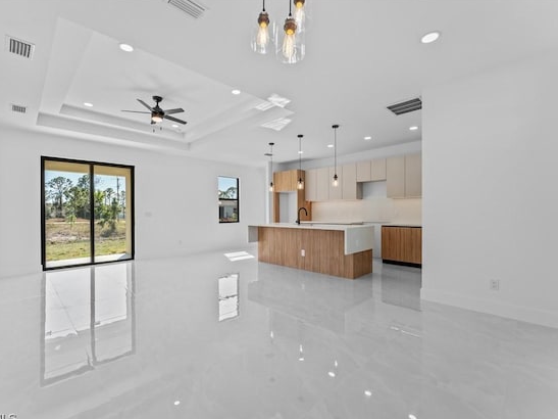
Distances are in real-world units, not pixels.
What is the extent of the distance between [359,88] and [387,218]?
4.12 metres

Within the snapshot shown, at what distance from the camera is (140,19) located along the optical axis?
2.30m

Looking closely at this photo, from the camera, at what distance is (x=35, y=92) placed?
144 inches

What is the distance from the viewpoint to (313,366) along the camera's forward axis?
2097 millimetres

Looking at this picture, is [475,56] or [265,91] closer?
[475,56]

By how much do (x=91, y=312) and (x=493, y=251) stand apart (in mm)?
4740

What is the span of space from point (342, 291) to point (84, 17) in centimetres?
415

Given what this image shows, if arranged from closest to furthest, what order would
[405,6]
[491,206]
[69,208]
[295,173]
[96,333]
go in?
[405,6] → [96,333] → [491,206] → [69,208] → [295,173]

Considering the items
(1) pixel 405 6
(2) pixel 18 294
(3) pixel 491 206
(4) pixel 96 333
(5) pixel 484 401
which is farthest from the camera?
(2) pixel 18 294

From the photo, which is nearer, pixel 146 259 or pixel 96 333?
pixel 96 333

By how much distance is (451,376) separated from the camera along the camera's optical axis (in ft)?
6.50

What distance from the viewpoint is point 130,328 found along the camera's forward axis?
2769 millimetres

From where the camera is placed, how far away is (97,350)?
2359 millimetres

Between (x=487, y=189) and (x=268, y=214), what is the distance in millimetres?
6563

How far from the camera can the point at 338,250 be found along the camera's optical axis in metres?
4.96

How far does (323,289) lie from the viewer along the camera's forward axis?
415 centimetres

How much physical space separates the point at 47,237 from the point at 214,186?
4178 millimetres

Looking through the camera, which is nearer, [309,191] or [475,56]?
[475,56]

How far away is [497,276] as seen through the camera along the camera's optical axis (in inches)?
125

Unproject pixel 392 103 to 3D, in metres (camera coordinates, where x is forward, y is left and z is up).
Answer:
(4.18, -1.68, 1.57)

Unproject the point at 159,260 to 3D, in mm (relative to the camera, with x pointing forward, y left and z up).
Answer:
(6714, 2954, -1249)

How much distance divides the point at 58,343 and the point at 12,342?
39 cm

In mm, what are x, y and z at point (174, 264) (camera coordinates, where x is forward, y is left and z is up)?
(6182, 2370, -1241)
